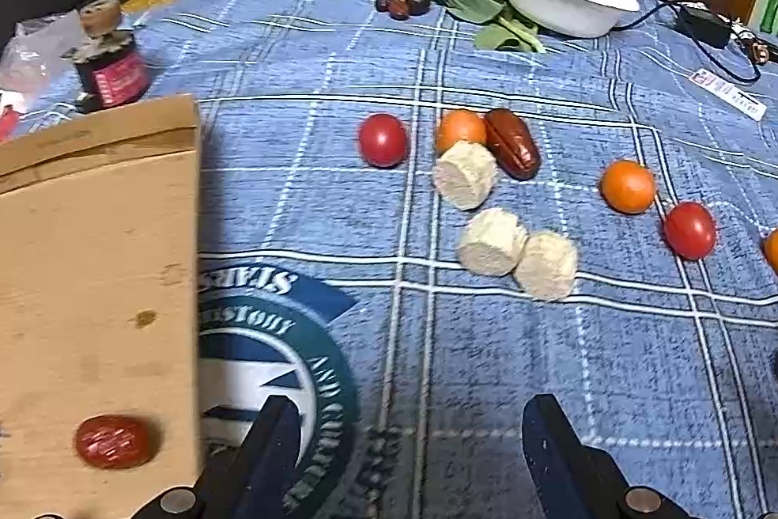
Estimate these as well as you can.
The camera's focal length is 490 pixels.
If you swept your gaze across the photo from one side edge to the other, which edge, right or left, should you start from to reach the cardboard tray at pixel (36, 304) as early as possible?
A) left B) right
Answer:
A
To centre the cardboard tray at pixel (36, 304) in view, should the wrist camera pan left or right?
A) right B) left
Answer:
B
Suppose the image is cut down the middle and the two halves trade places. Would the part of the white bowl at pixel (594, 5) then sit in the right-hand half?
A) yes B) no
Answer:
B
